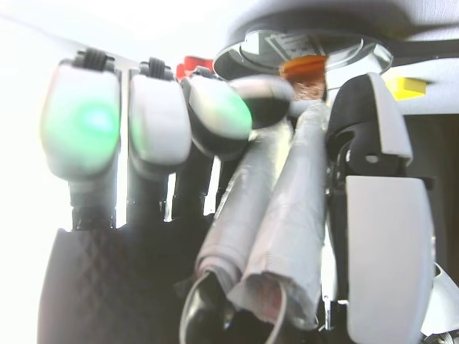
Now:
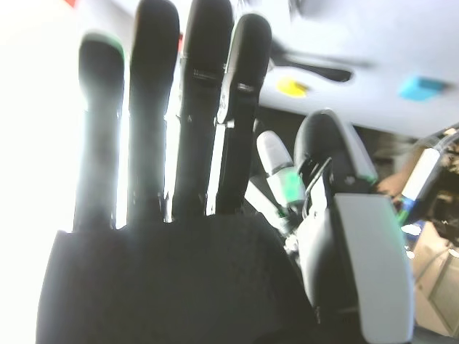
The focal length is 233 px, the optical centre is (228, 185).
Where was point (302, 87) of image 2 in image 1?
[421, 83]
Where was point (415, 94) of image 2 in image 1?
out of view
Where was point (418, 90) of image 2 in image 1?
out of view
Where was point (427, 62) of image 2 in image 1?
out of view
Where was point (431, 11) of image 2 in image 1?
out of view
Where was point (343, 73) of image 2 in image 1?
out of view
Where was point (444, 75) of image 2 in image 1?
out of view
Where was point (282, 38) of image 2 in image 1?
out of view
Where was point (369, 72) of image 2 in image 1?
out of view
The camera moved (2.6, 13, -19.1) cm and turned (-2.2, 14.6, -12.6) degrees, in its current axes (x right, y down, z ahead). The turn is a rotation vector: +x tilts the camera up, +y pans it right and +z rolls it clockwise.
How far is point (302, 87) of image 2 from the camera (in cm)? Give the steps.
In image 1: (421, 83)
Lens distortion: too large to triangulate
Estimated depth ≈ 51.7 cm
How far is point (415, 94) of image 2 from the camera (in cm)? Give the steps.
In image 1: out of view, so can't triangulate
Estimated depth ≈ 34.1 cm
